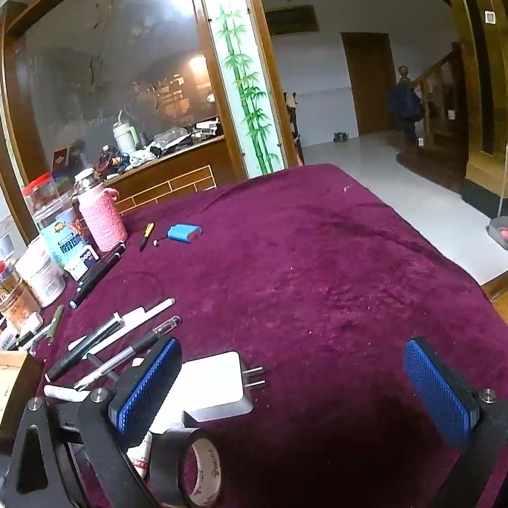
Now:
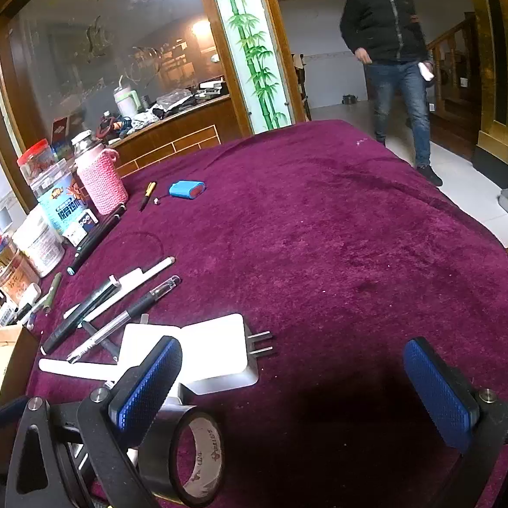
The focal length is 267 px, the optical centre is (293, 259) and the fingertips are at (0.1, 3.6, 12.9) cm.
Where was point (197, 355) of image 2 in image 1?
[198, 386]
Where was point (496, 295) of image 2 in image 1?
[466, 329]
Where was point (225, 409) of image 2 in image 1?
[223, 434]
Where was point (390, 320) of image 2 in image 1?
[369, 355]
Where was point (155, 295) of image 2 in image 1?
[157, 333]
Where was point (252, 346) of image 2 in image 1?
[247, 380]
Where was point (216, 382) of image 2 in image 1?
[215, 410]
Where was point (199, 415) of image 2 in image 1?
[201, 436]
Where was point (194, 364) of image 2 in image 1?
[196, 393]
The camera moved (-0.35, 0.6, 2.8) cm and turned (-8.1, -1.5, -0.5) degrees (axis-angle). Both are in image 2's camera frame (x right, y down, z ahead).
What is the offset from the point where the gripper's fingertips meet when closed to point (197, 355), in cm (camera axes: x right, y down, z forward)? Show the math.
In image 1: (198, 386)
Lens distortion: too large to triangulate
Depth ≈ 15.5 cm
Right of the camera ≈ -6.1 cm
Down from the camera ≈ 6.1 cm
From the fingertips = (right, down, depth) − fingertips = (-6.1, 6.1, 15.5) − (0.1, 3.6, 12.9) = (-6.2, 2.5, 2.6) cm
Would closing now pinch that exact spot? no
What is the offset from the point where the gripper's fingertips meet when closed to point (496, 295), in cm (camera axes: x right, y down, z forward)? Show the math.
In image 1: (466, 329)
Lens distortion: too large to triangulate
Depth ≈ 15.2 cm
Right of the camera ≈ 14.8 cm
Down from the camera ≈ 2.6 cm
From the fingertips = (right, down, depth) − fingertips = (14.8, 2.6, 15.2) − (0.1, 3.6, 12.9) = (14.7, -1.0, 2.3) cm
Would closing now pinch that exact spot? no
